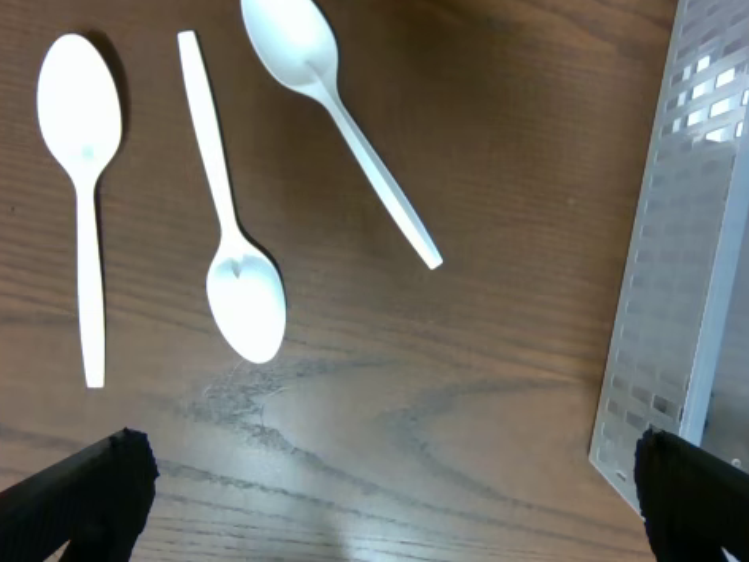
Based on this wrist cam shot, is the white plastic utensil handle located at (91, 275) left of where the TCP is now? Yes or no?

yes

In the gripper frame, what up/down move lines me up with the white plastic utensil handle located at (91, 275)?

down by 3.9 cm

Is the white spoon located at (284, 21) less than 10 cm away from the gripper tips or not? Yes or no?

no

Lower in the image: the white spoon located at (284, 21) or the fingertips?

the fingertips

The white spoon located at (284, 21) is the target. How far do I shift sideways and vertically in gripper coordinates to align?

left by 5.2 cm, up by 7.4 cm

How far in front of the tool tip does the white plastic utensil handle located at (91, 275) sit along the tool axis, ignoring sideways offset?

around 15.7 cm

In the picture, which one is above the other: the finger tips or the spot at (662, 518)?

the finger tips

